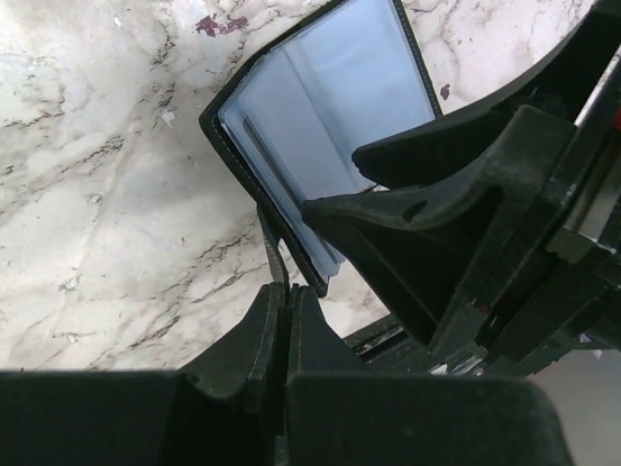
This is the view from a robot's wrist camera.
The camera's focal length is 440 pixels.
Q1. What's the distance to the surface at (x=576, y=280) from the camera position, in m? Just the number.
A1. 0.097

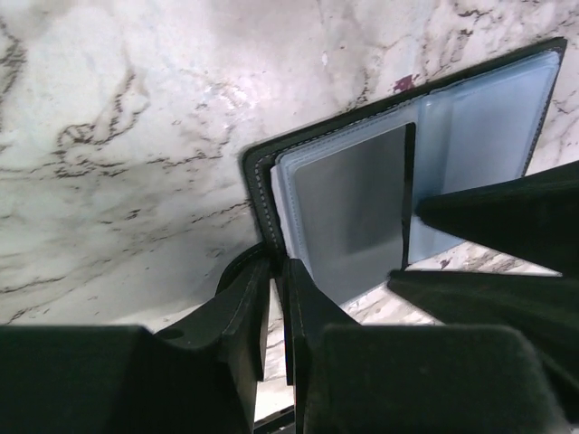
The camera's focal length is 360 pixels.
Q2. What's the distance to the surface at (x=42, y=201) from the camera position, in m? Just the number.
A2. 0.099

